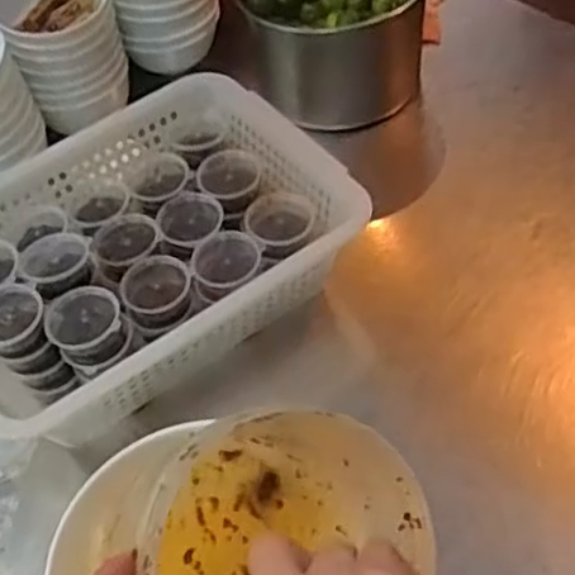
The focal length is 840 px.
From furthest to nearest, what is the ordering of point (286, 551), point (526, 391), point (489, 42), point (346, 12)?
point (489, 42) → point (346, 12) → point (526, 391) → point (286, 551)

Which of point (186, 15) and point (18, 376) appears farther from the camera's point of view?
point (186, 15)

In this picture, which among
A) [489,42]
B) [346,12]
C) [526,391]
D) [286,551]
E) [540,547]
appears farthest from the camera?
[489,42]

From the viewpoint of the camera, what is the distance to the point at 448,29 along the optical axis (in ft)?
2.877

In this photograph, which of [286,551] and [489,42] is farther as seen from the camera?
[489,42]

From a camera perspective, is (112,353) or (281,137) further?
(281,137)

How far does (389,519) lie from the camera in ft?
1.420

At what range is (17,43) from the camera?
747 millimetres

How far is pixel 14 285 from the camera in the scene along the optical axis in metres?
0.600

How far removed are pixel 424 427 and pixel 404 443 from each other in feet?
0.066

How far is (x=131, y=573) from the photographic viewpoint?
367 millimetres

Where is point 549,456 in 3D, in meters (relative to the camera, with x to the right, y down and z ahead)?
(0.180, 0.116, 0.578)

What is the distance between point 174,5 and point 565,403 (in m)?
0.510

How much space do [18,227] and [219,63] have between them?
1.011 ft

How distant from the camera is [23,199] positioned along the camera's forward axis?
690 millimetres

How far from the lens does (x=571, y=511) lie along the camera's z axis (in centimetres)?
55.4

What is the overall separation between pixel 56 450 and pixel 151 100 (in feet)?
0.991

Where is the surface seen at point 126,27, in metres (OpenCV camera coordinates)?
(-0.152, -0.244, 0.807)

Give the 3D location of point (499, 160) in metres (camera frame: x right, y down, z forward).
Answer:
(0.188, -0.112, 0.762)

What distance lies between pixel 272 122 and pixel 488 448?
312 mm

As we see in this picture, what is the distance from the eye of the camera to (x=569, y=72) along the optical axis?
2.677 ft

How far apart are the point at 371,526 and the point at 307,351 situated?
0.229m

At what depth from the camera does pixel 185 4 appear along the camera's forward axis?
0.821 metres
